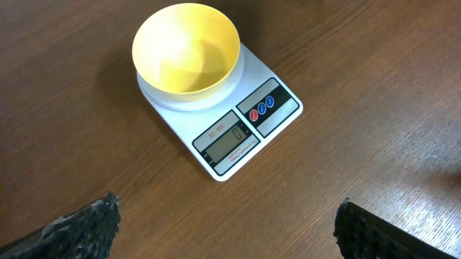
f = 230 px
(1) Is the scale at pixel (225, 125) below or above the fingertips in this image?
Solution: Above
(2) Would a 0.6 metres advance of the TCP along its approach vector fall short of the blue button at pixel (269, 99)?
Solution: No
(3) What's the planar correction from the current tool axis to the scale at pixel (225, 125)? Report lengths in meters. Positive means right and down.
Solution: (-0.007, 0.053)
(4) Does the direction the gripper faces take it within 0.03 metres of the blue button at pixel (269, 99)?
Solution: No
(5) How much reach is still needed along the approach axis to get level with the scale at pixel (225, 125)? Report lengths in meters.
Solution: 0.197
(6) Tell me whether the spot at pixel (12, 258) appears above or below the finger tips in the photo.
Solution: Below
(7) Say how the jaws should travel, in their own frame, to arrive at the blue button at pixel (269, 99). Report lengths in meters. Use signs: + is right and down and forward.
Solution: (0.052, 0.028, 0.224)
